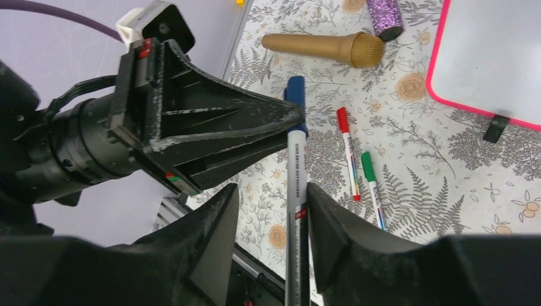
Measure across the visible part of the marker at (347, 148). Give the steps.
Actual size ≈ 14.0 cm
Endpoints: (340, 108), (357, 201)
Size in pixels = √((357 − 340)² + (201 − 108)²) = 95 px
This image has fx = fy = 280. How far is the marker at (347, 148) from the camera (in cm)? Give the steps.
Depth = focal length × actual size ÷ size in pixels = 280 × 14.0 ÷ 95 = 41.3 cm
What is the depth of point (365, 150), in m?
0.394
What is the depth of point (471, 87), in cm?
29.3
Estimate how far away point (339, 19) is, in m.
0.455
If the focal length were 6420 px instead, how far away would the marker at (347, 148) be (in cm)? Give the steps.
Depth = focal length × actual size ÷ size in pixels = 6420 × 14.0 ÷ 95 = 946.1 cm
